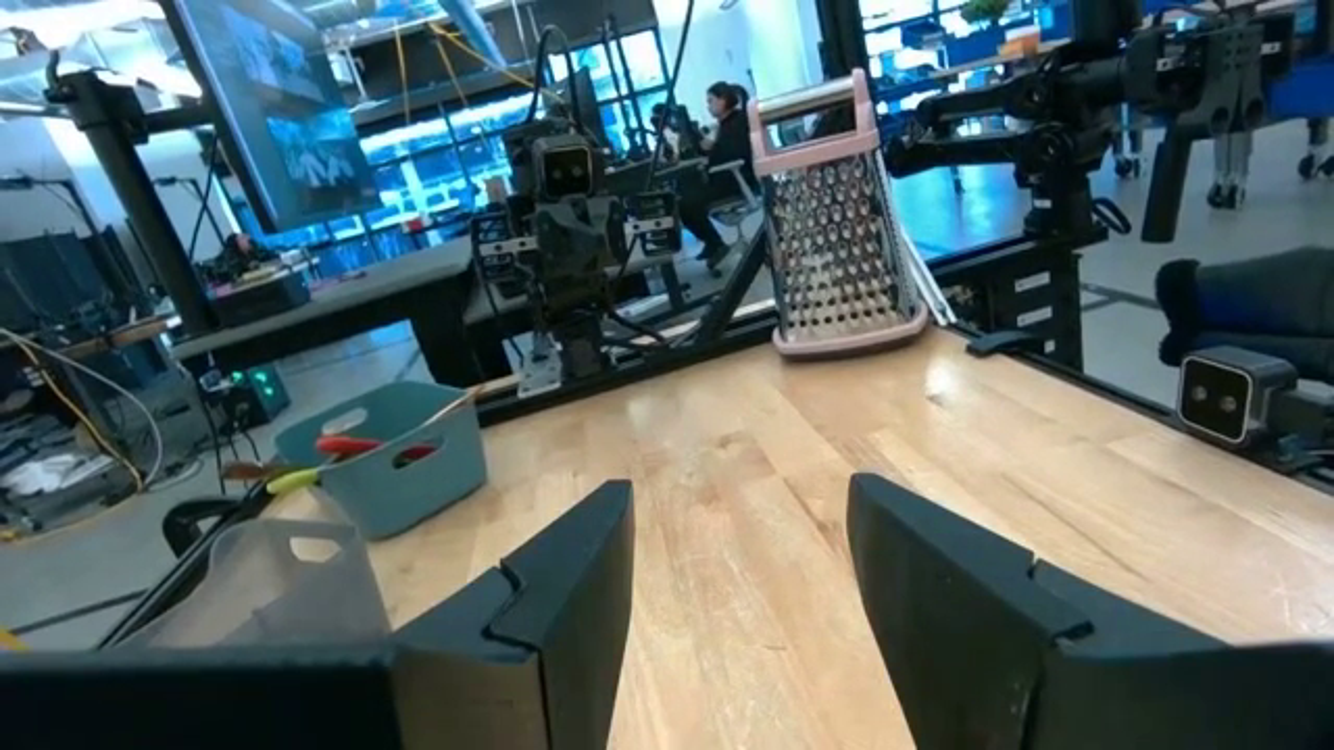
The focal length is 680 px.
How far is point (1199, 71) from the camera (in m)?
0.540
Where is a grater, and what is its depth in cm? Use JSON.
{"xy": [859, 294], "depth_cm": 66.4}
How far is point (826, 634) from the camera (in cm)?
34.0
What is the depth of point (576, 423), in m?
0.697
